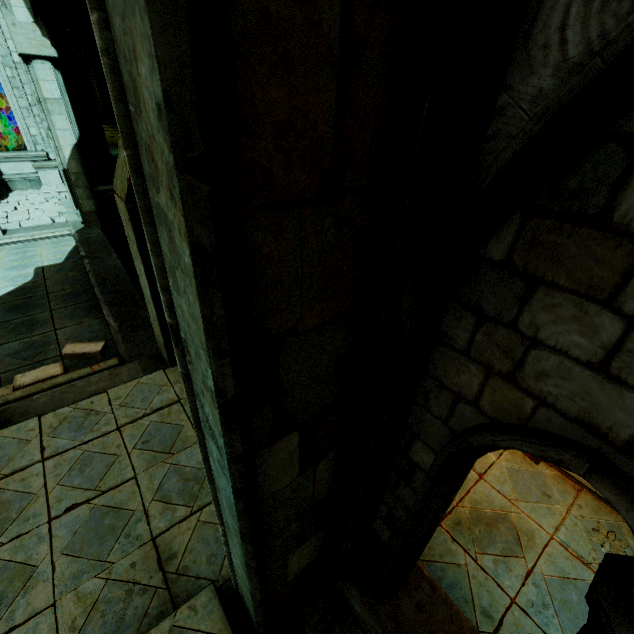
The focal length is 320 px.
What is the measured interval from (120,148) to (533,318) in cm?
520

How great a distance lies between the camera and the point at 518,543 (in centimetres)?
382

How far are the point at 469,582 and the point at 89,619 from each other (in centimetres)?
381

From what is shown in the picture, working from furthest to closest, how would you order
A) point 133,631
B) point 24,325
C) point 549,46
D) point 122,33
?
point 24,325, point 133,631, point 549,46, point 122,33

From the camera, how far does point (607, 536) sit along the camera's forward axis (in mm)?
3895

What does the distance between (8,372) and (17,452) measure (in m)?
2.25

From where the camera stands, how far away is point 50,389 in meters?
5.37

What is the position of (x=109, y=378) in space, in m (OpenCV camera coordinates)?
(-3.66, 1.08, 5.64)

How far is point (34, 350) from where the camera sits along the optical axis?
6.15 meters

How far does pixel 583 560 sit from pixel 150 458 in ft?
17.9

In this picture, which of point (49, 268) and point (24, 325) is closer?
point (24, 325)

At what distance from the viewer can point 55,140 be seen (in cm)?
1028

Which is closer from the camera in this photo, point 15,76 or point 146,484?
point 146,484

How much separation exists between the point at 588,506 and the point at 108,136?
29675mm

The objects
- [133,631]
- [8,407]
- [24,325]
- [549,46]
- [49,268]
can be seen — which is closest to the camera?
[549,46]

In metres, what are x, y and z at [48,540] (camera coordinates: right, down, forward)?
(-2.96, 2.47, 3.53)

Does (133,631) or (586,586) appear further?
(586,586)

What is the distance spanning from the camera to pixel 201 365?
4.07 ft

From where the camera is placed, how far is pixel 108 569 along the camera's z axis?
332 cm

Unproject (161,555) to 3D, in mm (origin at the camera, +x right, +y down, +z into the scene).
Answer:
(-1682, 2581, 3464)

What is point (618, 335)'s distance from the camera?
104cm

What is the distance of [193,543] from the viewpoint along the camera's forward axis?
3575 mm

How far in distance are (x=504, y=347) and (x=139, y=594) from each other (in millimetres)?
4080
